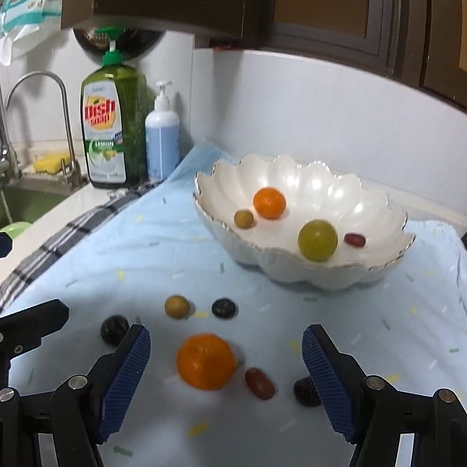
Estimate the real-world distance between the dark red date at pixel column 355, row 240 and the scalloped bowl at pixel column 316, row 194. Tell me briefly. Roughly 116 millimeters.
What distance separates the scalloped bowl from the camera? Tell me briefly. 422 millimeters from the camera.
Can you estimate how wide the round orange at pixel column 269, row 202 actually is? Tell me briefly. 48 millimeters, roughly.
